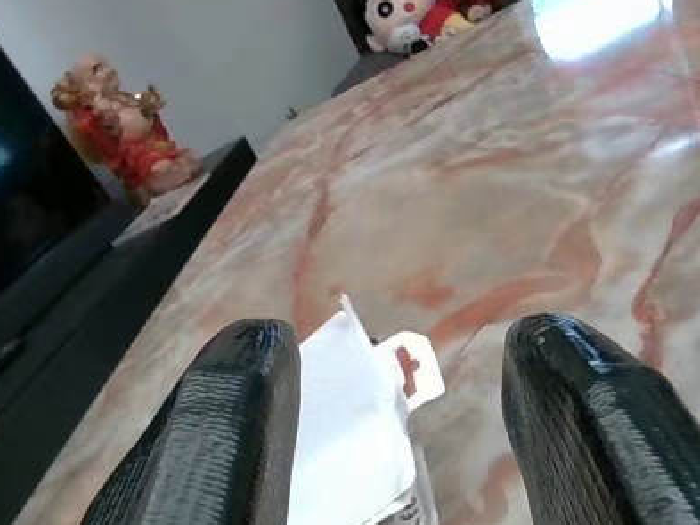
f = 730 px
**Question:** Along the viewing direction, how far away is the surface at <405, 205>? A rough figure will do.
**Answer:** 53 cm

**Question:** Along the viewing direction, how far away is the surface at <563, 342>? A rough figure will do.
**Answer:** 9 cm

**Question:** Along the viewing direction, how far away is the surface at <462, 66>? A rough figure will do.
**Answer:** 78 cm

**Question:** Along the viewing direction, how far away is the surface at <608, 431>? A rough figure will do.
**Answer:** 7 cm

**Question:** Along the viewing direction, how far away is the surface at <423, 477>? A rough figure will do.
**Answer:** 23 cm

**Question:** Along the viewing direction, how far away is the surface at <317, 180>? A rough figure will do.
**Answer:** 70 cm

